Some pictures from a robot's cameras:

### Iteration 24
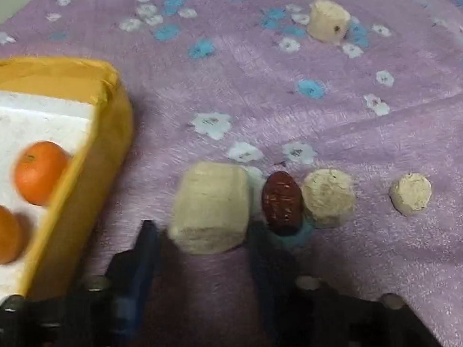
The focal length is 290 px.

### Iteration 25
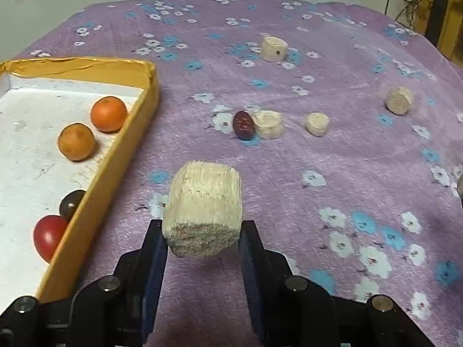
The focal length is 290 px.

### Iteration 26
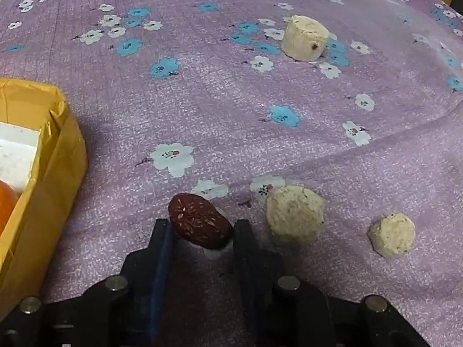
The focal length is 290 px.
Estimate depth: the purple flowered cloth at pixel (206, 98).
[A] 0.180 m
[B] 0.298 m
[A]
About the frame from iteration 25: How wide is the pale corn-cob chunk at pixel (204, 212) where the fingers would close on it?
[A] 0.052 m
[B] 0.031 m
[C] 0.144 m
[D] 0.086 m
[B]
